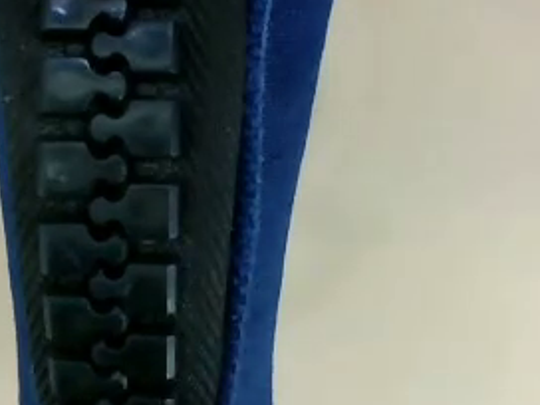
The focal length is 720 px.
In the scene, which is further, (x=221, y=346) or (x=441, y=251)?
(x=441, y=251)

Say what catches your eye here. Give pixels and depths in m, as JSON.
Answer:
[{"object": "pouch", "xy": [137, 161], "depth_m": 0.065}]

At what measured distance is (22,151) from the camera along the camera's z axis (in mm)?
65

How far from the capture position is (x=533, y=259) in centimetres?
41.7

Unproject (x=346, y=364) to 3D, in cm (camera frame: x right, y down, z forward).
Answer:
(4.9, 9.8, 43.5)

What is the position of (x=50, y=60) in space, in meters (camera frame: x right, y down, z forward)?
(-0.020, -0.013, 0.063)

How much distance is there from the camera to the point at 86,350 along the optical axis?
0.07 m

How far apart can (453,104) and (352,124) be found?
0.05 metres

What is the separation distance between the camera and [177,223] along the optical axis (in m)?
0.07

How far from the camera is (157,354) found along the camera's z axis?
0.07 meters

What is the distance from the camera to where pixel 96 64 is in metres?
0.06

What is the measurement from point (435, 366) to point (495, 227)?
10.6 centimetres

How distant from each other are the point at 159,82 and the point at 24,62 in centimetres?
1.3

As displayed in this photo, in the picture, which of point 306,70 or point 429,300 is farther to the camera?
point 429,300

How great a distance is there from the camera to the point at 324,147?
35.3 cm

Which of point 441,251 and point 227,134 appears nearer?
point 227,134

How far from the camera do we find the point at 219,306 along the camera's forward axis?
0.07m

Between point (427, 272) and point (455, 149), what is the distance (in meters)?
0.08
